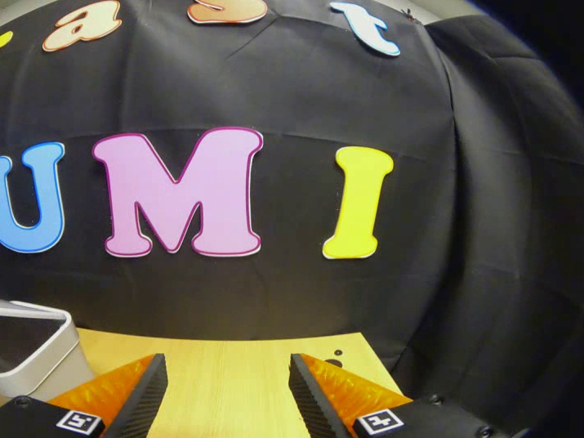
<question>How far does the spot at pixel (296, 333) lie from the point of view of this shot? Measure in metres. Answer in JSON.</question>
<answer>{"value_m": 0.718}</answer>
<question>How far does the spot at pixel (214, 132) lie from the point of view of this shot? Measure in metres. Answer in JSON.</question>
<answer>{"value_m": 0.478}</answer>
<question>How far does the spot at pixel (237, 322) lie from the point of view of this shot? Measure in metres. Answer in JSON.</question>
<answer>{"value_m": 0.647}</answer>
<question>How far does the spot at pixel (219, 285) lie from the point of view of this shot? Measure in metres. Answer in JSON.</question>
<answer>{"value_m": 0.590}</answer>
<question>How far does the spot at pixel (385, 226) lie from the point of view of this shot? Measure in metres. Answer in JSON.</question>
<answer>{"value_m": 0.667}</answer>
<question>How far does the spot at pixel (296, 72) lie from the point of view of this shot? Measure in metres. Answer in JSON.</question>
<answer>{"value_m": 0.495}</answer>
